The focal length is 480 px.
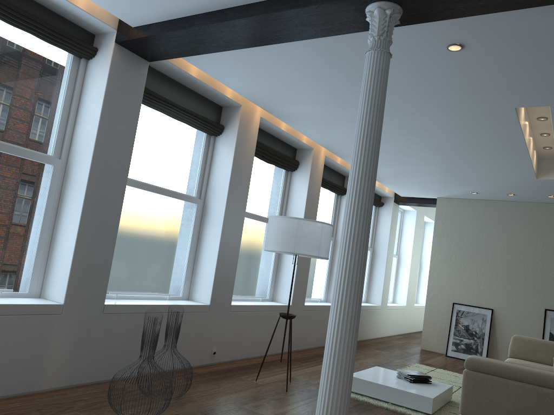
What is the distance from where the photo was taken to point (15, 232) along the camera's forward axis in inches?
150

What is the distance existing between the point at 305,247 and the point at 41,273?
2.39m

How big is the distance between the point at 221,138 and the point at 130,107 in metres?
1.58

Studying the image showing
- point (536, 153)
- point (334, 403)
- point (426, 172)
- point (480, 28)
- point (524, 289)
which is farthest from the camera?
point (524, 289)

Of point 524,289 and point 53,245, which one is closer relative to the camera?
point 53,245

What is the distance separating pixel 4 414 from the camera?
3171mm

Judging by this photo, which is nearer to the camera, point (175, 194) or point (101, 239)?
point (101, 239)

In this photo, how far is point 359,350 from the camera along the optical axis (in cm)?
798

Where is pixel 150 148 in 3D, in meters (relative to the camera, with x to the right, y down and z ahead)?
(-1.31, -0.61, 4.97)

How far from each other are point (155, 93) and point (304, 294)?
3.82m

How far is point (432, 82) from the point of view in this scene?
420 cm

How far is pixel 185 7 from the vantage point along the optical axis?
3526mm

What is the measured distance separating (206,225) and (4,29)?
278cm

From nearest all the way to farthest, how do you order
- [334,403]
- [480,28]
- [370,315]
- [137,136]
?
[334,403]
[480,28]
[137,136]
[370,315]

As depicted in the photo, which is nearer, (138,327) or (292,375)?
(138,327)

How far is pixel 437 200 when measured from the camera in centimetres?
956

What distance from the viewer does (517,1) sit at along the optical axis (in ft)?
8.86

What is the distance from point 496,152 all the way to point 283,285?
3378mm

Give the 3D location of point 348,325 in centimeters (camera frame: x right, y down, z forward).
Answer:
(40, 66, 270)

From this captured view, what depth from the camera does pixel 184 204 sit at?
5.40 meters

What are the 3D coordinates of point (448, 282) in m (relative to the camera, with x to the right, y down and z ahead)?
(3.28, 1.44, 9.19)

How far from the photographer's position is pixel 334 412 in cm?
264

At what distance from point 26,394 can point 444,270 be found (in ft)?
25.0
